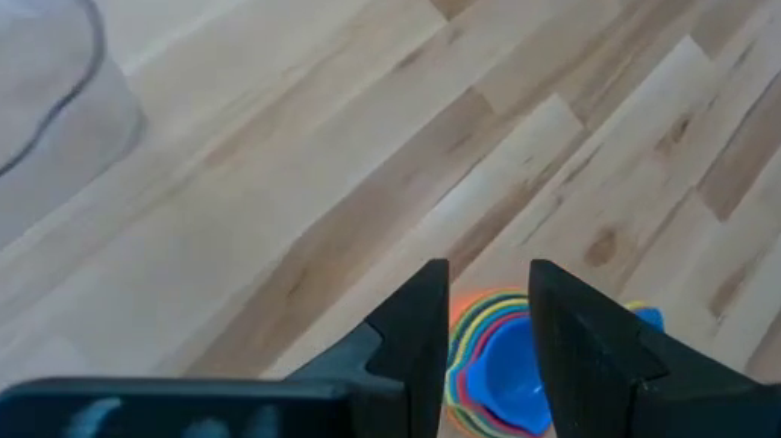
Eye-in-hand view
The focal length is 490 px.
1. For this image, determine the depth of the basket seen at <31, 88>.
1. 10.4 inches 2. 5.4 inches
1
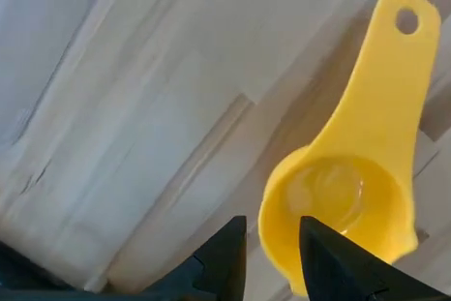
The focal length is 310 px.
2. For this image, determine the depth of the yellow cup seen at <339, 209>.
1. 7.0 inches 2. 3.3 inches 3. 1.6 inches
1
